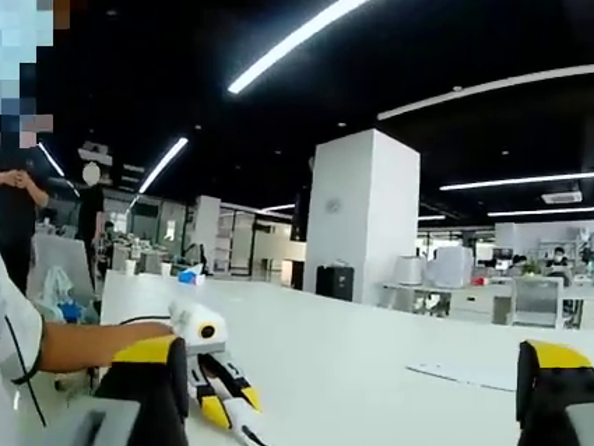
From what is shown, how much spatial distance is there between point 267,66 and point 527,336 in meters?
2.757

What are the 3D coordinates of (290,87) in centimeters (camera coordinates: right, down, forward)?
(-12.7, -156.2, 318.0)

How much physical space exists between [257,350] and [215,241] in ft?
18.009

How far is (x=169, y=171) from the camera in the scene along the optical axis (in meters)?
6.267

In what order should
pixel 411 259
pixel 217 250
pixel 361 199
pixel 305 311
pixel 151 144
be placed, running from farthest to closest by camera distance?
pixel 217 250, pixel 151 144, pixel 361 199, pixel 411 259, pixel 305 311

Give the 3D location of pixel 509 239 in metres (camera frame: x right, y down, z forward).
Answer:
(3.940, 0.344, 4.496)

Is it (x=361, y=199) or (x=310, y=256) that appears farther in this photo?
(x=310, y=256)

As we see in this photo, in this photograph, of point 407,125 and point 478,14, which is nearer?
point 478,14

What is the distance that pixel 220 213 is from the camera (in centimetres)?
602.4

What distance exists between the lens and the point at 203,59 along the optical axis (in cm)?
274.2

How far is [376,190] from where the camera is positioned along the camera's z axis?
10.990 ft

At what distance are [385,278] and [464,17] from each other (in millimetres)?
2901

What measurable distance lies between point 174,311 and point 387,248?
3.255 m

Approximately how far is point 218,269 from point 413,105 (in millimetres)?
4592

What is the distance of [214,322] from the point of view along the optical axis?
1.301 ft

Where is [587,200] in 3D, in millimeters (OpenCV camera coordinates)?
(5778, -431, 3772)

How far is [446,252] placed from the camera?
2.472m

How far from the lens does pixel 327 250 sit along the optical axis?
12.009 ft

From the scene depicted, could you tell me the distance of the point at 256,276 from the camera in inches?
224.78

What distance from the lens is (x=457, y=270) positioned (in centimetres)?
236.8

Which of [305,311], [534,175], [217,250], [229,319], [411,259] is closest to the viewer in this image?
[229,319]

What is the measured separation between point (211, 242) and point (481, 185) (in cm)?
533.6

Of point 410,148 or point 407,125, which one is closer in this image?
point 407,125
